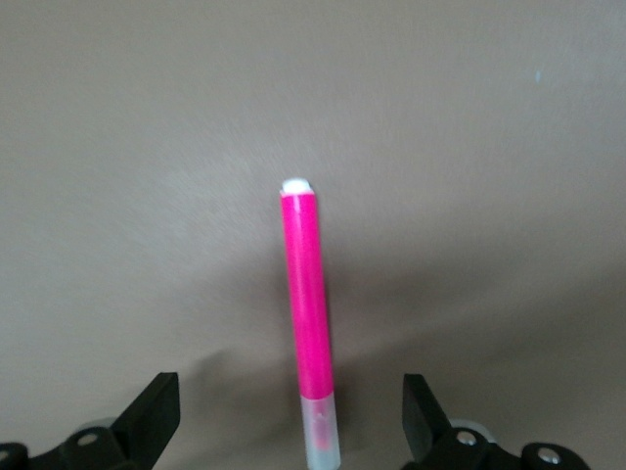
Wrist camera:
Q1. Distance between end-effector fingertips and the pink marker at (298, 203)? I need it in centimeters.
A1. about 7.8 centimeters

